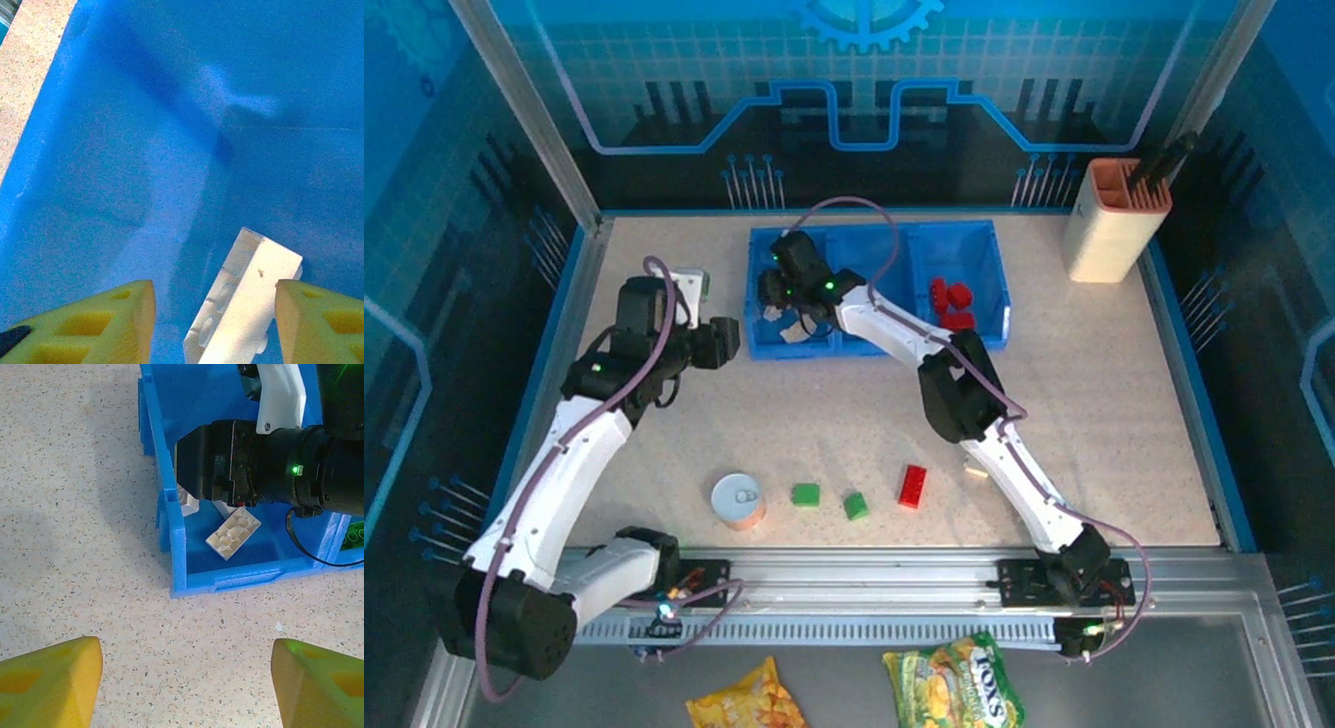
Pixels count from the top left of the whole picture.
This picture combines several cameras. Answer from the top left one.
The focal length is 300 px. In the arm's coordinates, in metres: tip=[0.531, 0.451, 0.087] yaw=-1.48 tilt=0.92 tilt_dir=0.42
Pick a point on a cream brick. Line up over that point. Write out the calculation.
Cream brick: at (243, 303)
Spot straight below the gripper: (240, 297)
Offset right in the image ~ 0.000 m
Offset up in the image ~ -0.002 m
Image right, in the arm's axes = (cos(yaw), sin(yaw)) = (cos(-1.48), sin(-1.48)) = (0.091, -0.996)
Image up, in the arm's axes = (-sin(yaw), cos(yaw)) = (0.996, 0.091)
Move = offset right * image right + offset up * image up = 0.000 * (0.091, -0.996) + (-0.002) * (0.996, 0.091) = (-0.002, 0.000) m
Goal = tip + move = (0.531, 0.451) + (-0.002, 0.000) = (0.529, 0.451) m
Length of the move = sqrt((-0.002)**2 + 0.000**2) = 0.002 m
Lined up already (within 0.02 m)? 0.002 < 0.02, so yes
